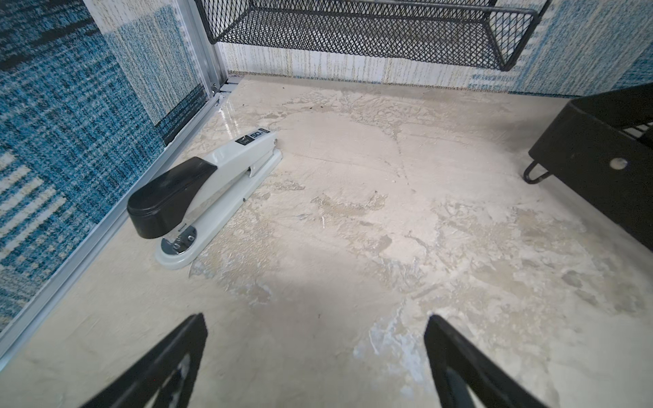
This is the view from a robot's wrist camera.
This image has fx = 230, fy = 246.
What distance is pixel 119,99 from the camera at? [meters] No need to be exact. 0.28 meters
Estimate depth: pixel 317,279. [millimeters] 178 millimeters
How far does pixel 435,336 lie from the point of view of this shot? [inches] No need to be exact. 3 inches
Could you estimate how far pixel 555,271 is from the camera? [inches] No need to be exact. 7 inches
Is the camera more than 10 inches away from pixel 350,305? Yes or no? no
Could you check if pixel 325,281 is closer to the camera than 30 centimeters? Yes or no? yes
